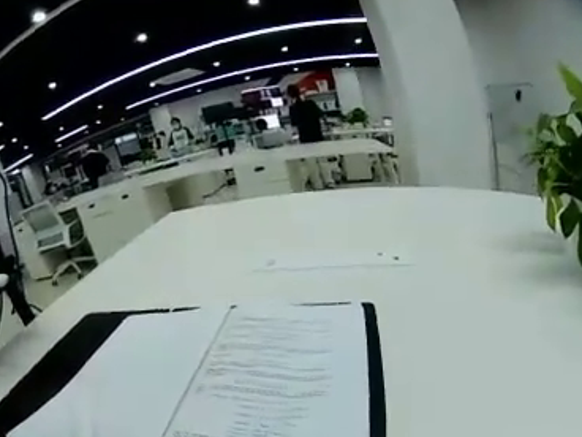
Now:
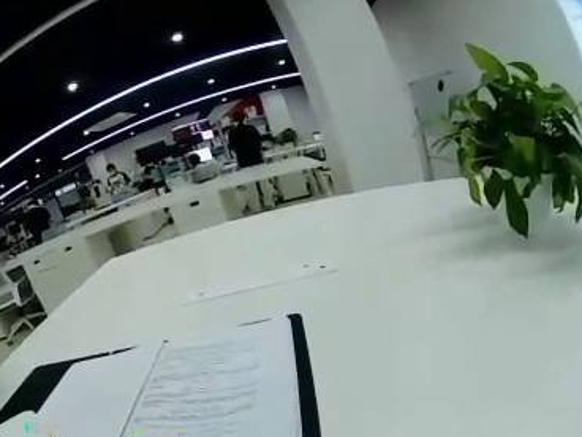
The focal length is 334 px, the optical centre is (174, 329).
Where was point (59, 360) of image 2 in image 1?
[113, 309]
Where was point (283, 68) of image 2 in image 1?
[360, 47]
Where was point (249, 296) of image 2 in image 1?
[320, 274]
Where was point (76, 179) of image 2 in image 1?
[138, 130]
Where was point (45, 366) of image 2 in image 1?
[97, 314]
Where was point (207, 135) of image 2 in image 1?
[277, 102]
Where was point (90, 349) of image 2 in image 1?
[148, 303]
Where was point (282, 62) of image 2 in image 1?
[359, 41]
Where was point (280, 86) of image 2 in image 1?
[355, 64]
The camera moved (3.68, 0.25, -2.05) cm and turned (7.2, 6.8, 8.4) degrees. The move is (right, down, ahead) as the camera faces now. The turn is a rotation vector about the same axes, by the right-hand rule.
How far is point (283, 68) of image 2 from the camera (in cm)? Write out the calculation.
Match in image 1: (360, 47)
Lens distortion: too large to triangulate
Estimated depth ~ 479.6 cm
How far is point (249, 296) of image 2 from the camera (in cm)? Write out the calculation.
Match in image 1: (320, 274)
Lens distortion: too large to triangulate
Estimated depth ~ 54.3 cm
